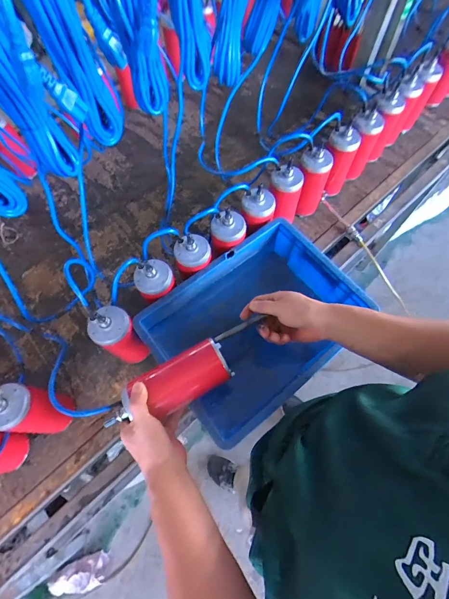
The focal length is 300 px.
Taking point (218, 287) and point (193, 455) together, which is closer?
point (218, 287)

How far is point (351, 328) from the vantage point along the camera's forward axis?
474 mm

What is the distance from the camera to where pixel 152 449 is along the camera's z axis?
0.415 metres

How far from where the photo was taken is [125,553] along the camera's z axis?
118.1 cm

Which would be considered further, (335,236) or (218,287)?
(335,236)

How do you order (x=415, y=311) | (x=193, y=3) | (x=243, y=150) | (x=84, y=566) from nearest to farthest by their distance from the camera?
1. (x=193, y=3)
2. (x=243, y=150)
3. (x=84, y=566)
4. (x=415, y=311)

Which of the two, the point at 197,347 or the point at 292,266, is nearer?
the point at 197,347

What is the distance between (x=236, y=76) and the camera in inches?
23.91

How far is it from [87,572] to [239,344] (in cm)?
114.3

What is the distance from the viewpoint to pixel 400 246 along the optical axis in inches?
66.42

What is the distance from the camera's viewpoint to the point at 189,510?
0.383 metres

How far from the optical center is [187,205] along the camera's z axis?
0.898 metres

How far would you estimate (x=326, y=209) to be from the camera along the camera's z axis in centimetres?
85.6

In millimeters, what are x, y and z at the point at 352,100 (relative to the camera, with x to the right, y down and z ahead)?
(421, -654, 987)

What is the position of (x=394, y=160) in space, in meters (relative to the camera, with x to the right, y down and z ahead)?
(0.526, -0.429, 0.926)

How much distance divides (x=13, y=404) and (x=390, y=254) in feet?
5.959

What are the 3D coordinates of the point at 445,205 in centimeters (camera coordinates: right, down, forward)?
(125.8, -53.3, 170.5)

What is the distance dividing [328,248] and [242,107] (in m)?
0.646

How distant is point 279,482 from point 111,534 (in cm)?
123.8

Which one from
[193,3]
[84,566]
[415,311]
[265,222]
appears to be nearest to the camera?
[193,3]

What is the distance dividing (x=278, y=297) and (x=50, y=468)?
0.578 meters

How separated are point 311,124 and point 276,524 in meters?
1.103

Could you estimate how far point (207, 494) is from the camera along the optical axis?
126.5 centimetres
